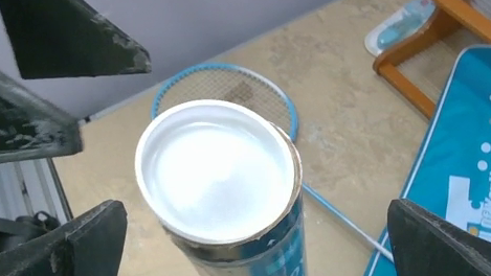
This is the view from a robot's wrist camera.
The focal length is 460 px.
**Ignore everything else; how wide is the white round lid at column 214, row 156?**
65 mm

